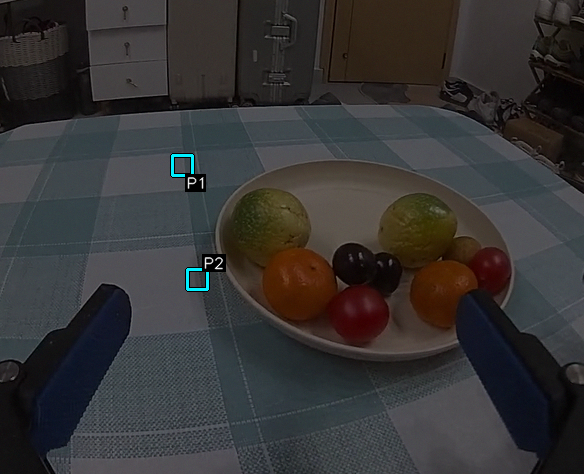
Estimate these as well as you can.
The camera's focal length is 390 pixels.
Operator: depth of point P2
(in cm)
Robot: 28.1 cm
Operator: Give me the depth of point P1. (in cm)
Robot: 40.9 cm
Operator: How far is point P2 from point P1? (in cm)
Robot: 17.5 cm
